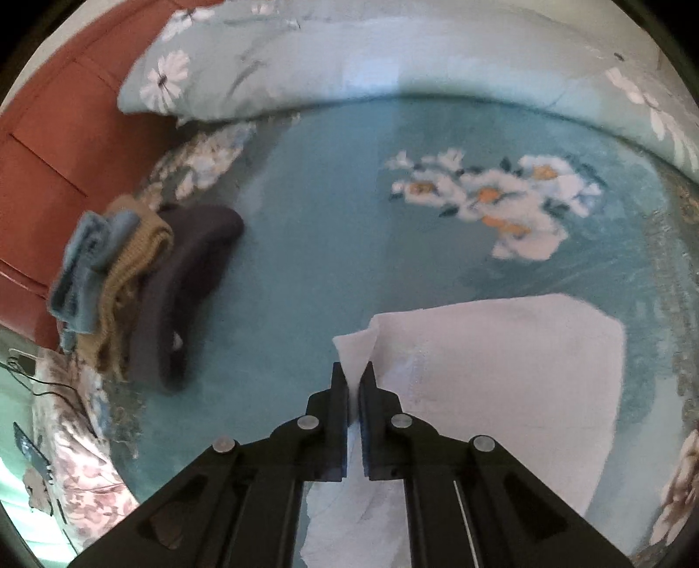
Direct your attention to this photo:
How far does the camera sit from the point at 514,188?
20.4 centimetres

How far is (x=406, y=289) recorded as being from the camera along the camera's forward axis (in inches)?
8.10

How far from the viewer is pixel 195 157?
43.4 cm

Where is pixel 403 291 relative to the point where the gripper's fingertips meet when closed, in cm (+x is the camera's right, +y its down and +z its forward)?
(4.1, -4.5, 7.6)

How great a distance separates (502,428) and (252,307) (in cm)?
22.8

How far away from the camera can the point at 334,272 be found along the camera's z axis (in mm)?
231

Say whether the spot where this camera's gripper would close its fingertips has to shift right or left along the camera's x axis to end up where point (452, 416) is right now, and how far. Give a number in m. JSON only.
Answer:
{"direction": "right", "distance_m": 0.063}

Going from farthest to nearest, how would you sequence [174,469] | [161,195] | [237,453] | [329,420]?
1. [161,195]
2. [174,469]
3. [329,420]
4. [237,453]

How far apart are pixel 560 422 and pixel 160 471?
15.22 inches

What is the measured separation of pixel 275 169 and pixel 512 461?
0.372m

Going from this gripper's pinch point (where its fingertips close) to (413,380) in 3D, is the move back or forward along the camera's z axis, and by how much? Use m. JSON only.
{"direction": "forward", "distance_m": 0.028}

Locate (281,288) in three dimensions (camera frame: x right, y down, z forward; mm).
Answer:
(-62, -12, 242)

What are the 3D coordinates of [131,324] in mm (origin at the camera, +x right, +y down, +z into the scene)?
(-224, 23, 210)

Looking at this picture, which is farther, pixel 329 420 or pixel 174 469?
pixel 174 469

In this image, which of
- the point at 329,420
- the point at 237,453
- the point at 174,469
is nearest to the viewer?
the point at 237,453

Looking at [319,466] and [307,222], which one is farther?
[307,222]

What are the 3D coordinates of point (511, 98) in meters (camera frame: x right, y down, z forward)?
(0.210, -0.265, 0.225)

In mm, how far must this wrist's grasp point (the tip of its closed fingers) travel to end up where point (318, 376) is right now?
80

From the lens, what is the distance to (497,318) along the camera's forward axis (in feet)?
0.520

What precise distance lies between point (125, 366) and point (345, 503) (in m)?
0.263

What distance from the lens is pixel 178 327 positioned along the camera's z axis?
0.228 metres

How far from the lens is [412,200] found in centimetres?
23.4

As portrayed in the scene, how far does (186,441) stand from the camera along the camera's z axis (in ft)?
0.701

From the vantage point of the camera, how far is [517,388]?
143 millimetres

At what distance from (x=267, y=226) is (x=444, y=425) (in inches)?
10.02

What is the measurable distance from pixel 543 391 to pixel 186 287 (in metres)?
0.307

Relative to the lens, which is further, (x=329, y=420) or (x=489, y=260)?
(x=489, y=260)
